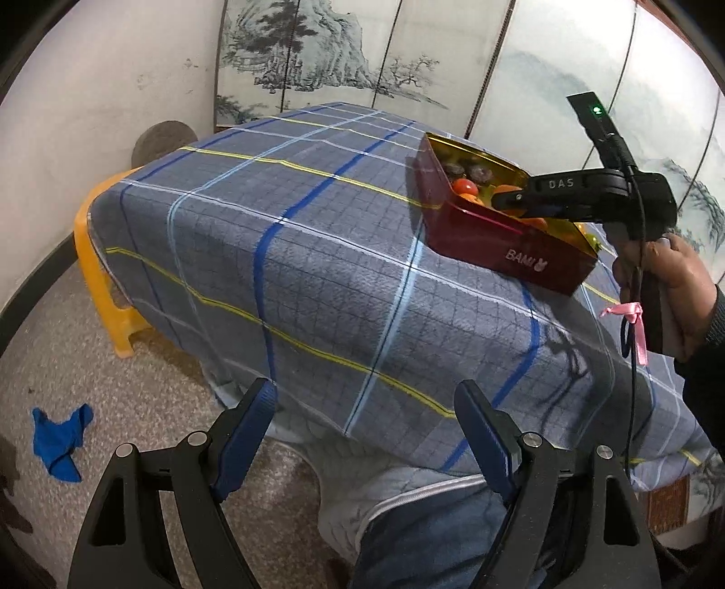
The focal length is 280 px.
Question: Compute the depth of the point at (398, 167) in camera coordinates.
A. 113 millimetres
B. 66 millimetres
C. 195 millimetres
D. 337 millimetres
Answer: D

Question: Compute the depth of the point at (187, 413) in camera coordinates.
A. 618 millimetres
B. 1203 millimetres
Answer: A

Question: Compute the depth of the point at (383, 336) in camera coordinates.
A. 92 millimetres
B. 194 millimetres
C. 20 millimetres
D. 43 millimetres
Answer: B

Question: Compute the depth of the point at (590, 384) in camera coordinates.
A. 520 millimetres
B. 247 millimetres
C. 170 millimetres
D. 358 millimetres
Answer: C

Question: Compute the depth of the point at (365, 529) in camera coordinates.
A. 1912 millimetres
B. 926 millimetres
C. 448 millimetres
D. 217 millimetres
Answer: D

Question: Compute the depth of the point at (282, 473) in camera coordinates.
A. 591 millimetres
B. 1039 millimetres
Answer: A

